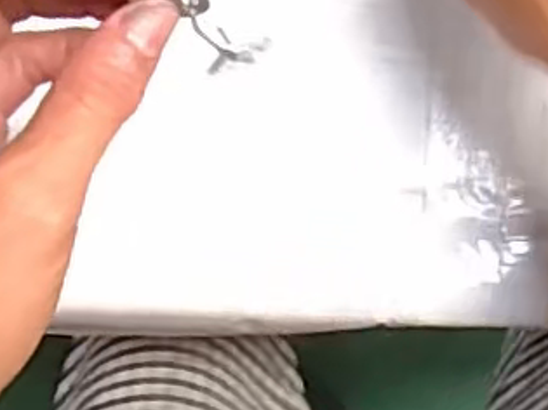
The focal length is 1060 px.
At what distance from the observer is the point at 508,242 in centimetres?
39.2

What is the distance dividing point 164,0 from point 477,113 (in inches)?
6.95

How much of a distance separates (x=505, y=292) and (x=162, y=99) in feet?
0.472

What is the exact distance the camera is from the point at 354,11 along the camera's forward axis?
397 millimetres

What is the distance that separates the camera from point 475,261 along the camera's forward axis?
39.1 centimetres

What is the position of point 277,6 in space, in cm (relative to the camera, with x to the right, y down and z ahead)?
(0.1, -7.5, 39.6)

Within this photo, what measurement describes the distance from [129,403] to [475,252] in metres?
0.204

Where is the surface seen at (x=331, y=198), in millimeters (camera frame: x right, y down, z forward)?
(22, -2, 396)

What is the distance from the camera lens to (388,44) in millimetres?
396

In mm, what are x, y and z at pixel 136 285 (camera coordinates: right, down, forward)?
(-49, 29, 391)

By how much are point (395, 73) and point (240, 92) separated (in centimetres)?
5.8

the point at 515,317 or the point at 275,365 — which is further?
the point at 275,365

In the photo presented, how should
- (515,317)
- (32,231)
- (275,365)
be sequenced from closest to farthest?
1. (32,231)
2. (515,317)
3. (275,365)

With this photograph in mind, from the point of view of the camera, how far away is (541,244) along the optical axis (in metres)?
0.392

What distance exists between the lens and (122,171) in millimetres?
387

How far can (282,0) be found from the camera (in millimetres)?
397

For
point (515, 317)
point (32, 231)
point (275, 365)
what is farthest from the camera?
point (275, 365)

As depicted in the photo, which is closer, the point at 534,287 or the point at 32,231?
the point at 32,231

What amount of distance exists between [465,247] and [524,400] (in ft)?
0.793

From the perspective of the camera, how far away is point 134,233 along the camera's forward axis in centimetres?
39.0

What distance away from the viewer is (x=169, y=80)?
0.387 metres

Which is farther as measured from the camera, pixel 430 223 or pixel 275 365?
pixel 275 365

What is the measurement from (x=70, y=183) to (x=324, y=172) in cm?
17.2
